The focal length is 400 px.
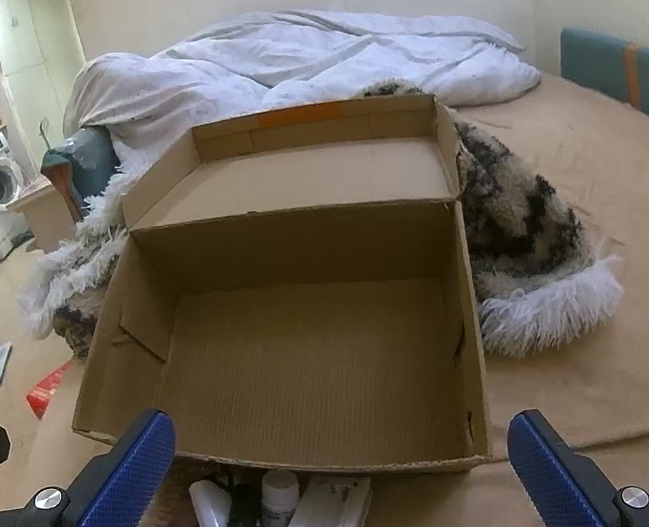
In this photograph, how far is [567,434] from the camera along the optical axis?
0.248 m

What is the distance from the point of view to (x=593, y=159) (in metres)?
0.634

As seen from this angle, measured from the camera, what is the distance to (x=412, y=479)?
254 mm

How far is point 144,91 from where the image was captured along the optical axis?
2.071 ft

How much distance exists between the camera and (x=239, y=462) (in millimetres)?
211

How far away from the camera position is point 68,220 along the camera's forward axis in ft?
2.844

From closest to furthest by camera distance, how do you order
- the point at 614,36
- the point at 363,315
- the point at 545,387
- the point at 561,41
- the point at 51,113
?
the point at 545,387, the point at 363,315, the point at 614,36, the point at 561,41, the point at 51,113

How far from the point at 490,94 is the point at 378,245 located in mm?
950

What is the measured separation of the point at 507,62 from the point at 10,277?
268.4 cm

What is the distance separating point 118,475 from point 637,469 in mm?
323

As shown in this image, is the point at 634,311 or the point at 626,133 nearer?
the point at 634,311

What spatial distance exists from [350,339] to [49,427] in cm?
35.7

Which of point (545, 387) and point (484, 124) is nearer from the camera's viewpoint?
point (545, 387)

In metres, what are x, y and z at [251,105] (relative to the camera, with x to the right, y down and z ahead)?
(-0.127, -0.273, 0.649)

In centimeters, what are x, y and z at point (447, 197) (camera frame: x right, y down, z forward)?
(8.9, -4.9, 28.0)

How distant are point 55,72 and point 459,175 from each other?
12.793 feet

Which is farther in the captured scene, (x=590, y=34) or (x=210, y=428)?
(x=590, y=34)

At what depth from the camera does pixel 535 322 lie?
30.0cm

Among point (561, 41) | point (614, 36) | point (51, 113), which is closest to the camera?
point (614, 36)

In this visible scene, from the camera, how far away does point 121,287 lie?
314 millimetres

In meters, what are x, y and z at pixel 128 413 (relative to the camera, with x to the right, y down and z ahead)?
(-0.170, 0.125, 0.299)

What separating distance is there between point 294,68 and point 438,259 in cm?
105.5

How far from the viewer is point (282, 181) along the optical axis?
355 mm
